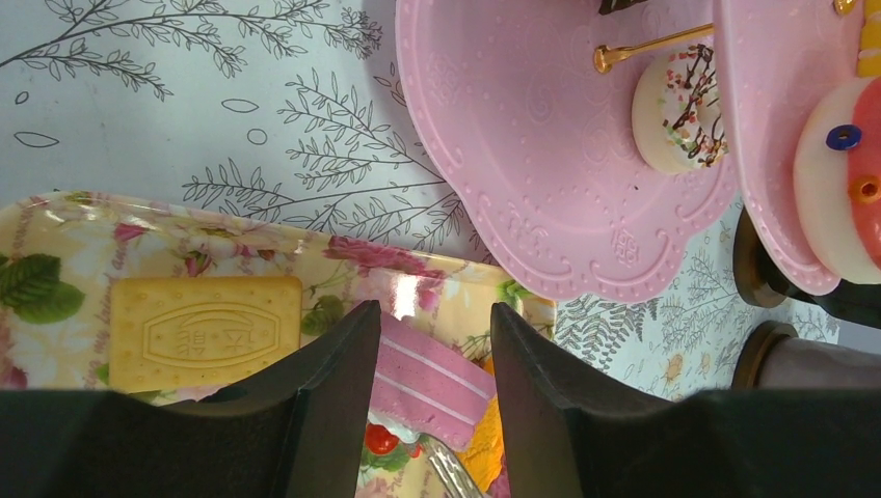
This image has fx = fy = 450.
To be centred horizontally in the shot, must the floral tray at 62,228 move to the right or to the left?
A. right B. left
Answer:
A. right
Versus the pink cake, is the floral tray at 62,228 closer or farther in camera depth?
A. closer B. farther
Answer:
A. closer
Which horizontal direction in the frame leads the floral tray at 62,228 to the pink cake?
A. right B. left
Answer:
A. right
To get to the pink cake, does the floral tray at 62,228 need to travel up or down in the frame?
A. up B. down
Answer:
B. down
